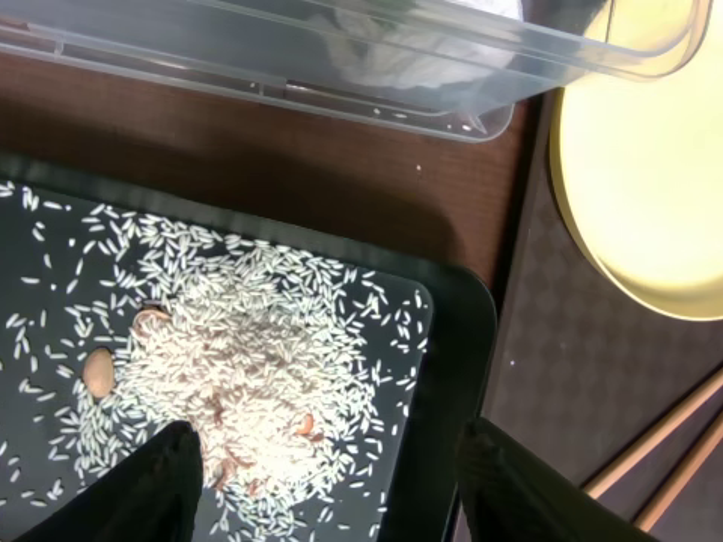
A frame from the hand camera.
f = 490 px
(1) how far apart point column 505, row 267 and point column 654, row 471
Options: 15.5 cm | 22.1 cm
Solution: 15.5 cm
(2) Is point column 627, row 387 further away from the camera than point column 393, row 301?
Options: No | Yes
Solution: Yes
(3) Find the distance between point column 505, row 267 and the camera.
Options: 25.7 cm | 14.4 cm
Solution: 25.7 cm
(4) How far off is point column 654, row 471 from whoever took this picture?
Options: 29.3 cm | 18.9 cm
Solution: 29.3 cm
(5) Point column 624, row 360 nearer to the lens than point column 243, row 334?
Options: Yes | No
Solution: No
